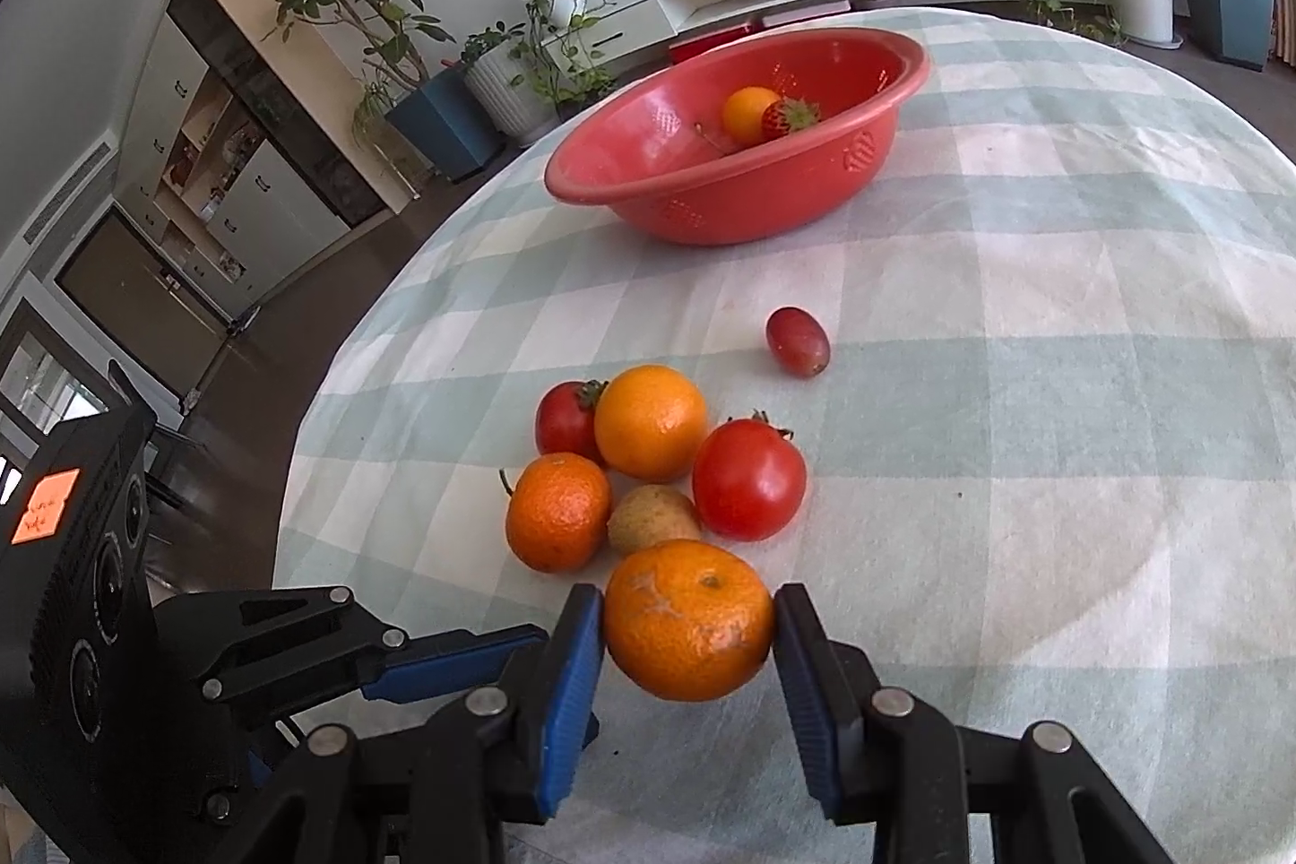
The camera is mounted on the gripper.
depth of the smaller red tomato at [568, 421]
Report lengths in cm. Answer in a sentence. Along the camera's viewing axis, the smaller red tomato at [568, 421] is 18.5 cm out.
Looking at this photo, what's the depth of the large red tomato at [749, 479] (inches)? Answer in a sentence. Looking through the camera, the large red tomato at [749, 479] is about 5.7 in away.
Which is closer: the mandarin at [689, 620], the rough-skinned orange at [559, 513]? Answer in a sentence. Of the mandarin at [689, 620] and the rough-skinned orange at [559, 513], the shallower in depth is the mandarin.
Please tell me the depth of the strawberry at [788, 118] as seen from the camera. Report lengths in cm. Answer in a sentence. The strawberry at [788, 118] is at a depth of 23.3 cm.
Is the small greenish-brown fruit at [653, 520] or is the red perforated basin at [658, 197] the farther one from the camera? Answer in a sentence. Between the small greenish-brown fruit at [653, 520] and the red perforated basin at [658, 197], the one lying at greater depth is the red perforated basin.
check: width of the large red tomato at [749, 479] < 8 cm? Yes.
